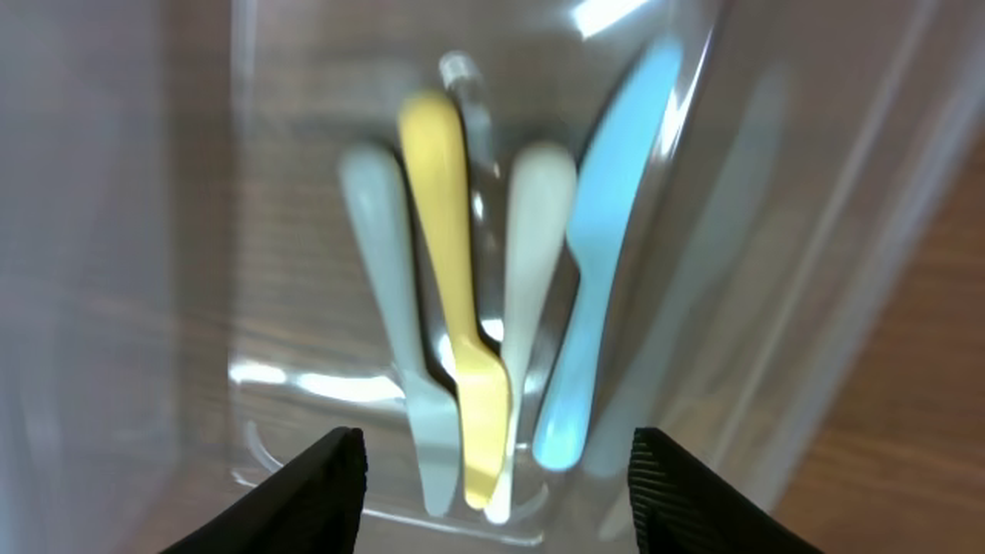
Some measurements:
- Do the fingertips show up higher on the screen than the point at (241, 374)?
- No.
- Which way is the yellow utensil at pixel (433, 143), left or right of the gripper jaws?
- Left.
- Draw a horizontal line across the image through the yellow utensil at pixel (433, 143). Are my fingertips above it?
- No.
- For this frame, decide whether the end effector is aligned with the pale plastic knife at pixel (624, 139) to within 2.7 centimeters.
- No.
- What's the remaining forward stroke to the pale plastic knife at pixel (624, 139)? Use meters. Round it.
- 0.11 meters.
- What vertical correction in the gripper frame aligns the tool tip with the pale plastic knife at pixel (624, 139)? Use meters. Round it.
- 0.04 meters up.
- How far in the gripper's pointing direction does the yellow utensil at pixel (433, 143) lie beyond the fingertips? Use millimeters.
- 95 millimeters.
